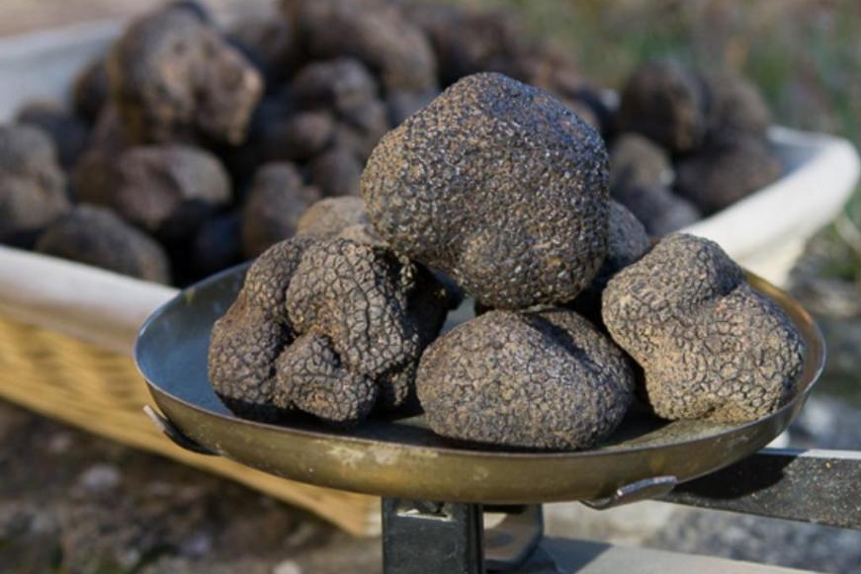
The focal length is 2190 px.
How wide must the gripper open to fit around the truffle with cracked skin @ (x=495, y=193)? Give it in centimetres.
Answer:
8.1 cm wide.
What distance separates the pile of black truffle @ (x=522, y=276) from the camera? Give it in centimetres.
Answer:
Its depth is about 72.0 cm.
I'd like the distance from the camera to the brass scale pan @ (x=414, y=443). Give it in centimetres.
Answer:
Roughly 71.8 cm.
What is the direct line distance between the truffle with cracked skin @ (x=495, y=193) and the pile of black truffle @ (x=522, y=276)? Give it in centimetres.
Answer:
I get 2.9 cm.
